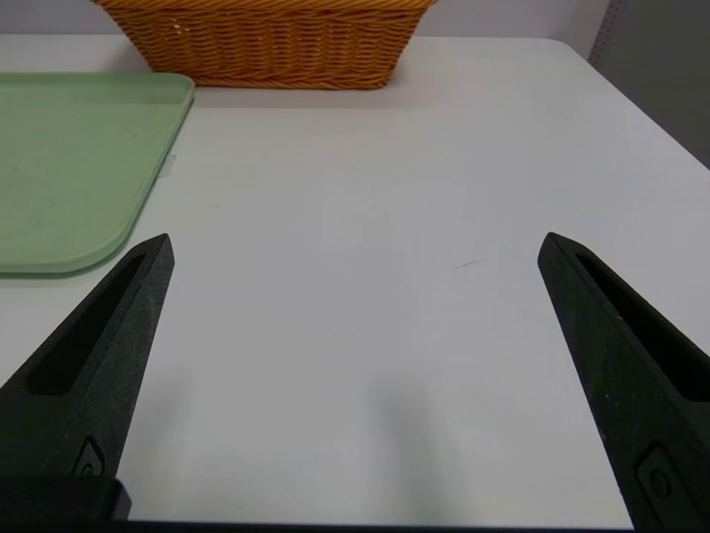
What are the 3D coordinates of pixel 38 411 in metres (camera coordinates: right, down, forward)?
(-0.045, 0.021, 0.064)

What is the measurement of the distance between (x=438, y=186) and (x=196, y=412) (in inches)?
8.44

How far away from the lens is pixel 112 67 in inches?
18.06

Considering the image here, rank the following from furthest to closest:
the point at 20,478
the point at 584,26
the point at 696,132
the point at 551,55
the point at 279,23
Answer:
the point at 696,132
the point at 584,26
the point at 551,55
the point at 279,23
the point at 20,478

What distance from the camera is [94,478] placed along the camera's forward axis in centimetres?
5.5

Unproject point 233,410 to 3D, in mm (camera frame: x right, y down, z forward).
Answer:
(-51, 60, 197)

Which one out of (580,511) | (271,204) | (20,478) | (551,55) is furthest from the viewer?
(551,55)

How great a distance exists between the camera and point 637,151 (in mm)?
380

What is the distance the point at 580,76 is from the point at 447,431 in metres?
0.432

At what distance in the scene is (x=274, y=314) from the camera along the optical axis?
237 mm

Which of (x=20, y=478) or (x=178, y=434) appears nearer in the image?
(x=20, y=478)

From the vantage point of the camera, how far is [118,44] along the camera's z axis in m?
0.507

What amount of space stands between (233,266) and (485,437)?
0.498 feet

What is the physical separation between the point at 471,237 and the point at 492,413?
0.381ft

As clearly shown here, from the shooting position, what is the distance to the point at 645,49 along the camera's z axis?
2.244 feet

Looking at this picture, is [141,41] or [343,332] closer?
[343,332]

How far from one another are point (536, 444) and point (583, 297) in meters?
0.117

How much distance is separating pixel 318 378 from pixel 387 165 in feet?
0.607

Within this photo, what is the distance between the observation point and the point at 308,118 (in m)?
0.394

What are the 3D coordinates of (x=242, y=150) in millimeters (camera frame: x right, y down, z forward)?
(-84, -86, 351)

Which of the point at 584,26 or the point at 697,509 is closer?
the point at 697,509

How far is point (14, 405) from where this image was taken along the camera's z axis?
0.065m

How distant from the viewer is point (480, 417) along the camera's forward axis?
203 mm
